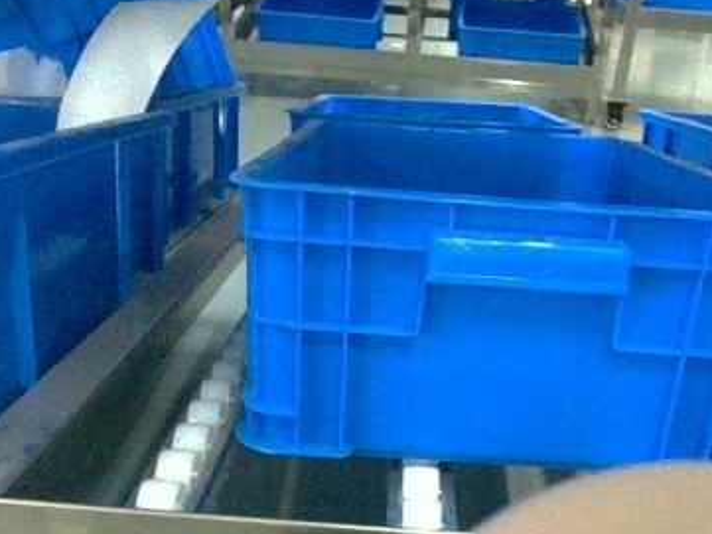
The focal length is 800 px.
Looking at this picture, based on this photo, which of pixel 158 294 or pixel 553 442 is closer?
pixel 553 442

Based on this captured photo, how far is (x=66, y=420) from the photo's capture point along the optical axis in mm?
475

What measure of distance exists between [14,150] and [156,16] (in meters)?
0.416

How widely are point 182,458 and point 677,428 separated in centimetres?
29.7

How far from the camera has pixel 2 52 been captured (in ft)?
2.928

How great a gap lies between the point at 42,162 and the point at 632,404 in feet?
1.287

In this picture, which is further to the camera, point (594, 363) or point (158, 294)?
point (158, 294)

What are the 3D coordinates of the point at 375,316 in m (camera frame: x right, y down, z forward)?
(0.012, 0.029, 0.450)

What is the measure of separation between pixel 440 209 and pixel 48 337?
11.32 inches

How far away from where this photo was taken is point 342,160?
0.857 meters

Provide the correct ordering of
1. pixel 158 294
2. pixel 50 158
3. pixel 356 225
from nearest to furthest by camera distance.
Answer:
pixel 356 225, pixel 50 158, pixel 158 294

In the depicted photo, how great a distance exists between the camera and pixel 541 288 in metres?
0.420

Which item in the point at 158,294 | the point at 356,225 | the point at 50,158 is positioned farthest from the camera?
the point at 158,294

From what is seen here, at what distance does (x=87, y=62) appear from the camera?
0.819 metres

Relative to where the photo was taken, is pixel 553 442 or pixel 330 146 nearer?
pixel 553 442

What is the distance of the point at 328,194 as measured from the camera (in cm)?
42.8

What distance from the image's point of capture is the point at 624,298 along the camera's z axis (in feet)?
1.417

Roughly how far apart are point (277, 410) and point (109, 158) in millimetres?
295

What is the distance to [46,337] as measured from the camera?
0.536m

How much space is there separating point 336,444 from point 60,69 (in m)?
0.618

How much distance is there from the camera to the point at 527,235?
423mm

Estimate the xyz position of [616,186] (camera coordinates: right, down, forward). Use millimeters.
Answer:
(259, -79, 791)

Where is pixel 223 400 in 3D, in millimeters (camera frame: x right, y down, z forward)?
(-93, 96, 560)
